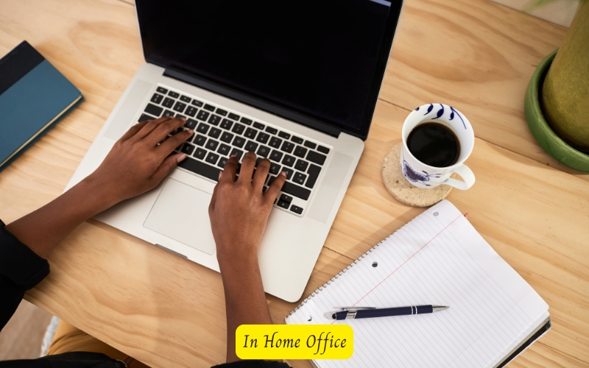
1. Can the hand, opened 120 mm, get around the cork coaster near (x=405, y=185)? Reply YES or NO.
YES.
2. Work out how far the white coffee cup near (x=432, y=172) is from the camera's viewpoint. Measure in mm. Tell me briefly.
Roughly 689 mm.
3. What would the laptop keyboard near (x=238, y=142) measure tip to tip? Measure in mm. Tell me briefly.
256 mm or so.
